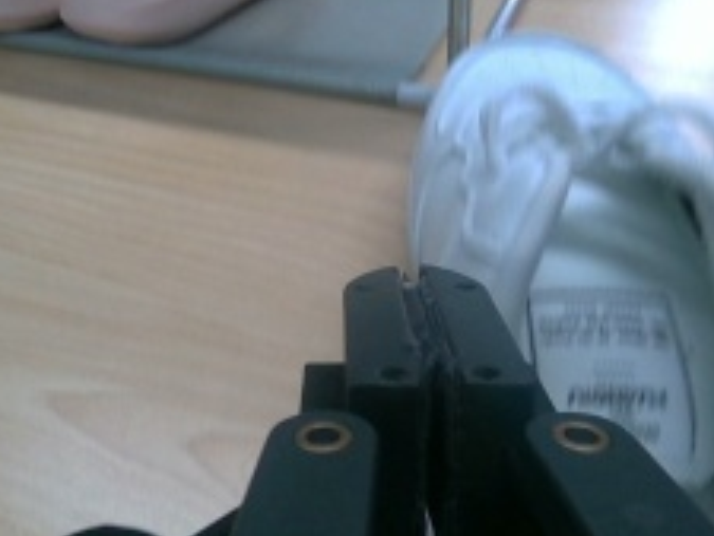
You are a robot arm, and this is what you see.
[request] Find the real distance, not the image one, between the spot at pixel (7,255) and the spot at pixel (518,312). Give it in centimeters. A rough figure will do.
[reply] Roughly 23 cm in a straight line.
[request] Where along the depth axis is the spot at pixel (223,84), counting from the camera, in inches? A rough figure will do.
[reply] The depth is 15 in.
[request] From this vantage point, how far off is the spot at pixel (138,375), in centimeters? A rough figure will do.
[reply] Its depth is about 24 cm.
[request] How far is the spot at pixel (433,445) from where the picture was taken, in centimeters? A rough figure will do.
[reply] Close to 8 cm.
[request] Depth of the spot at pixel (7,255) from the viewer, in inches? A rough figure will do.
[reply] Estimated at 12 in.
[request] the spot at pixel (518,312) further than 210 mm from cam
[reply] no
